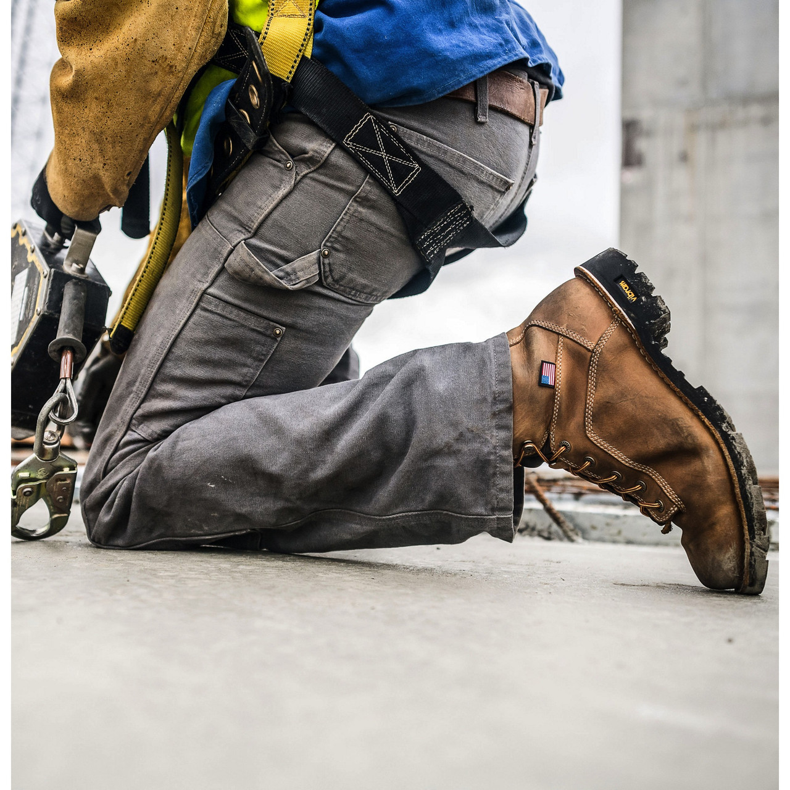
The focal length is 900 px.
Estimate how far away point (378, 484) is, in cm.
73.7
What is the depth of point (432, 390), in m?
0.71
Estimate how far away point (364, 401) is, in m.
0.74
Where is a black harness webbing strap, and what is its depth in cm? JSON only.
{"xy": [394, 169], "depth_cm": 78.0}
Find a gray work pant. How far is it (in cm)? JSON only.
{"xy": [284, 339], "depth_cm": 81.2}
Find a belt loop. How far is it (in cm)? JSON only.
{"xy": [536, 112], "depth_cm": 85.6}
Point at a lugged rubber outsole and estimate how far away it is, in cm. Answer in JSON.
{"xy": [654, 343], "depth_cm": 72.3}
